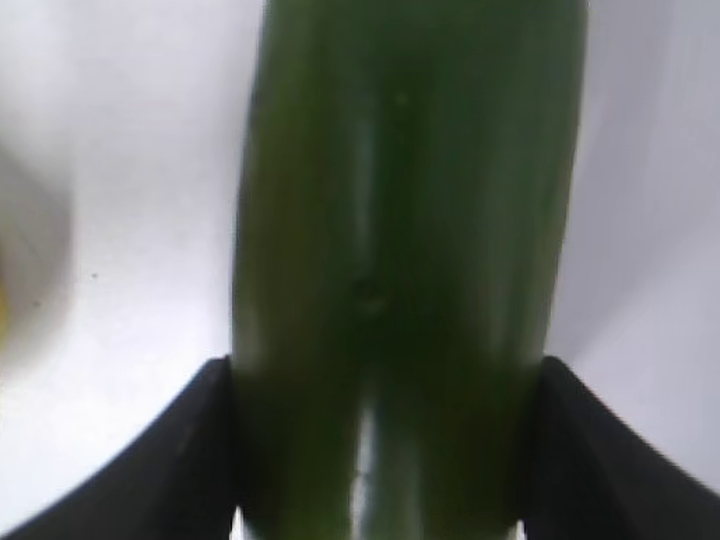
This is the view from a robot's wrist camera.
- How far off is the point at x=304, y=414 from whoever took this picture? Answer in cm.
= 9.7
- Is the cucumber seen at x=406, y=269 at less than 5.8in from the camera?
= Yes.
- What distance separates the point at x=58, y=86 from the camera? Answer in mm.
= 122
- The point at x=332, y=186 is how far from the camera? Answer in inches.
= 3.5
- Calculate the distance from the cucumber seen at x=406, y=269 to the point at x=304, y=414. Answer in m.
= 0.026
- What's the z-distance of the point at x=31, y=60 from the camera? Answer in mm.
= 121
